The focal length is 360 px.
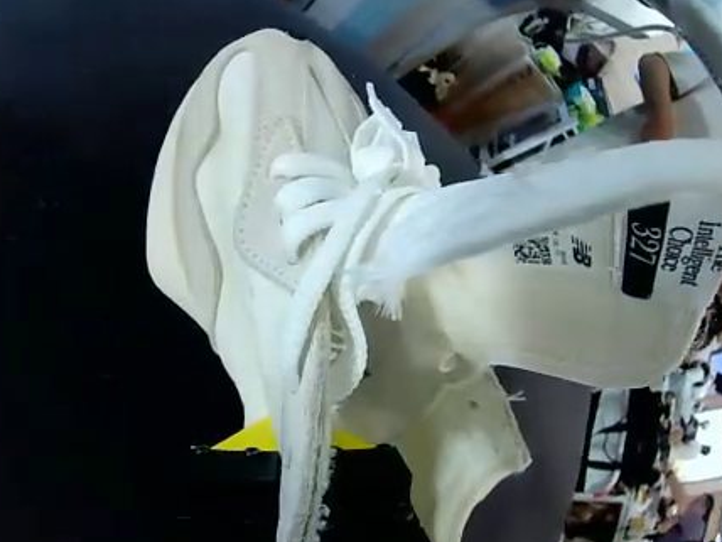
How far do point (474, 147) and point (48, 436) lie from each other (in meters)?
2.31

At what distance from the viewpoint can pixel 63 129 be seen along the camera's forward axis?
0.528 feet

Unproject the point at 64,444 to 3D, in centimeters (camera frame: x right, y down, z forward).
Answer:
(-15.7, 9.8, 12.7)

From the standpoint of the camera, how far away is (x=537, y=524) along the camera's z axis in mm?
414

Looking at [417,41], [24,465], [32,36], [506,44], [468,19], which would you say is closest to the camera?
[24,465]

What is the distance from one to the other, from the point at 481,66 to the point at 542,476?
2044 mm

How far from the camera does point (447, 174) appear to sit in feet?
1.35

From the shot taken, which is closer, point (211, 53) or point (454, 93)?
point (211, 53)

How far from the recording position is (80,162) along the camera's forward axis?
16.7 centimetres

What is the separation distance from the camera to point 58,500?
11.3cm

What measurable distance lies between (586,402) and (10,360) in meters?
0.86

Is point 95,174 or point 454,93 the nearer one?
point 95,174

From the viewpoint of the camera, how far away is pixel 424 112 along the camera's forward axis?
1.385 ft

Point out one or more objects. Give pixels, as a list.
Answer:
- shoe (265, 218)

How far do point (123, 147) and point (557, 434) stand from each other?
671 mm

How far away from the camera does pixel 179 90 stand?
0.733 feet

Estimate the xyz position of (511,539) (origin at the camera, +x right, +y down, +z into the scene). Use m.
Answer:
(0.234, 0.366, 0.364)

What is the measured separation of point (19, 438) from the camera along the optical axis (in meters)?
0.11
